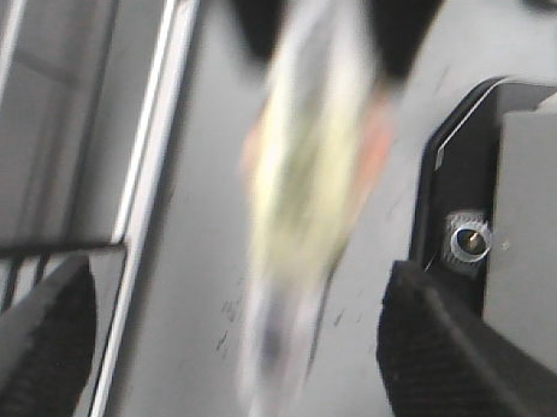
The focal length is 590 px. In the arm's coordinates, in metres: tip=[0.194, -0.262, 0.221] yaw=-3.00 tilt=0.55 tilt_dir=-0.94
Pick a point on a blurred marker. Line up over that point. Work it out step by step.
Blurred marker: at (304, 168)
Going straight down, the gripper lands at: (238, 300)
Offset right in the image ≈ 0.016 m
Offset up in the image ≈ 0.024 m
Image right, in the arm's axes = (cos(yaw), sin(yaw)) = (cos(-3.00), sin(-3.00)) = (-0.990, -0.141)
Image up, in the arm's axes = (-sin(yaw), cos(yaw)) = (0.141, -0.990)
Move = offset right * image right + offset up * image up = 0.016 * (-0.990, -0.141) + 0.024 * (0.141, -0.990) = (-0.012, -0.026) m
Target = tip + move = (0.194, -0.262) + (-0.012, -0.026) = (0.182, -0.288) m
Length of the move = sqrt((-0.012)^2 + (-0.026)^2) = 0.029 m
Lined up before moving (within 0.02 m)? 0.029 >= 0.02, so no
